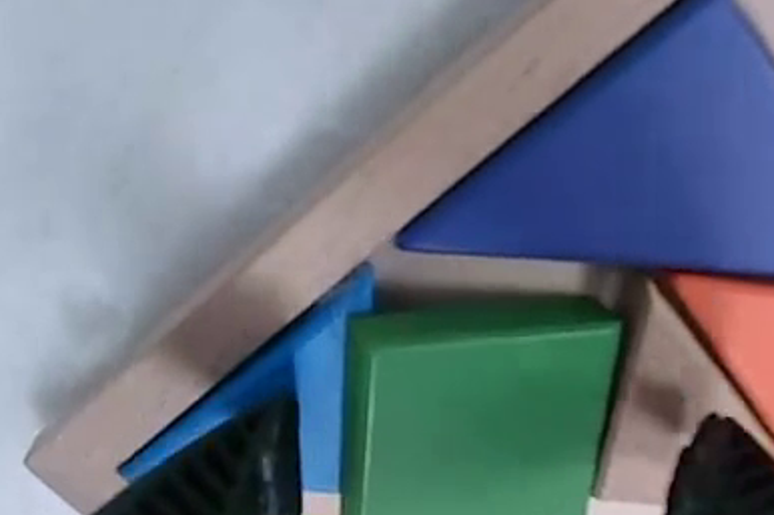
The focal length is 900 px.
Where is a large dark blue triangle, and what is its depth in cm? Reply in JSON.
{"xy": [688, 145], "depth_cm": 10.8}
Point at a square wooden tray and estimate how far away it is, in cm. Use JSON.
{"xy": [388, 195], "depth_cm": 11.2}
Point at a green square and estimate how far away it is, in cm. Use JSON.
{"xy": [476, 425], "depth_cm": 12.1}
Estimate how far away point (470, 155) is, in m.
0.11
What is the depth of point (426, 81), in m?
0.11
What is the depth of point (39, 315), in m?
0.13
